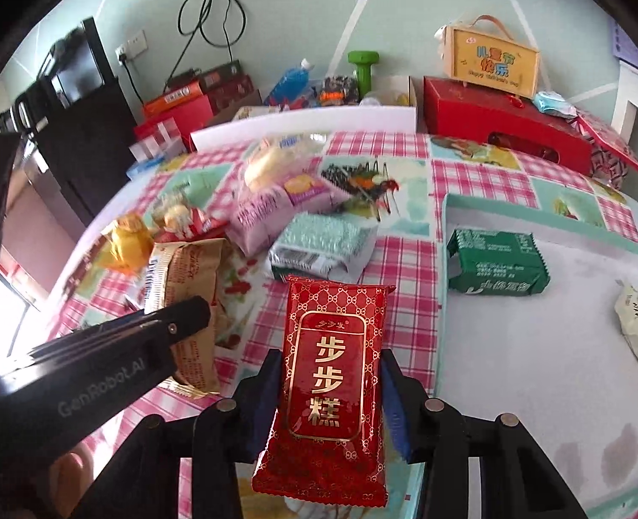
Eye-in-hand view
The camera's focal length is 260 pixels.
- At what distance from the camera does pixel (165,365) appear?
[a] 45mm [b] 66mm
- b
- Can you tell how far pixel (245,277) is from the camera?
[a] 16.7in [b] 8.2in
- b
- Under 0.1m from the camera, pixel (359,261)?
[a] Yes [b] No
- b
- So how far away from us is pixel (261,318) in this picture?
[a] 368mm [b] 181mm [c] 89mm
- b
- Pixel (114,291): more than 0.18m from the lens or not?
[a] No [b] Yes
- b
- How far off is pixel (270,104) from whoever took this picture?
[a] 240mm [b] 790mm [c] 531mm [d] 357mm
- c
